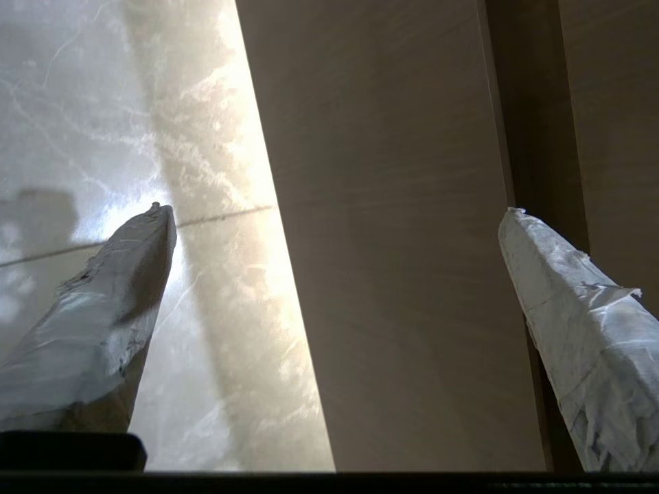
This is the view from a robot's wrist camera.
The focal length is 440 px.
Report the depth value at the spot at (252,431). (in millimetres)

644 mm or so.

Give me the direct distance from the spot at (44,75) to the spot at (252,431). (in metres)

Estimated: 0.550 m.

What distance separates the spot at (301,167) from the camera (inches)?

About 15.2 in.

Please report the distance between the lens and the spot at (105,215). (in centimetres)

It's about 54.7 cm away.

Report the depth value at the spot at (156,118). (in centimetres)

It's roughly 58.0 cm from the lens.

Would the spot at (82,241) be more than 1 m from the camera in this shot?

nope

